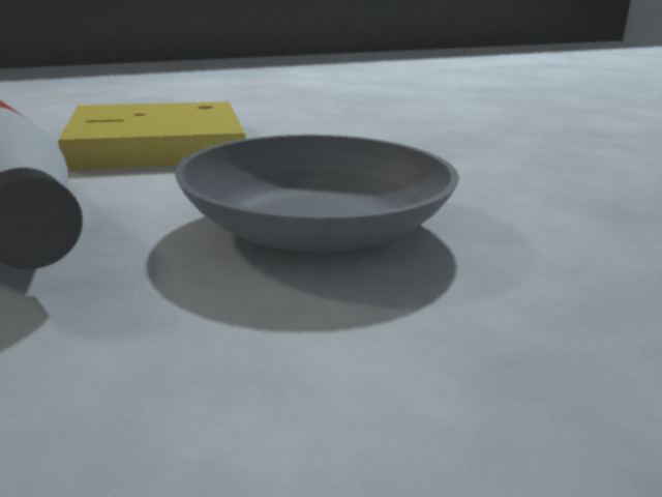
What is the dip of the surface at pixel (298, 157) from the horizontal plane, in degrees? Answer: 52 degrees
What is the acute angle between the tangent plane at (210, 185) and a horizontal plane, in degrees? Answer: 46 degrees
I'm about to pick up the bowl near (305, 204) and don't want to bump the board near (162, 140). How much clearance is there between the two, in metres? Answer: 0.047 meters
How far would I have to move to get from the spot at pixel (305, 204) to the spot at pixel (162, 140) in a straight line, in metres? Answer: 0.104 meters
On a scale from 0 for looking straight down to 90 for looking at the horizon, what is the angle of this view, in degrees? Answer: 66 degrees
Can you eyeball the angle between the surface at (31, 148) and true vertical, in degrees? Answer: 52 degrees
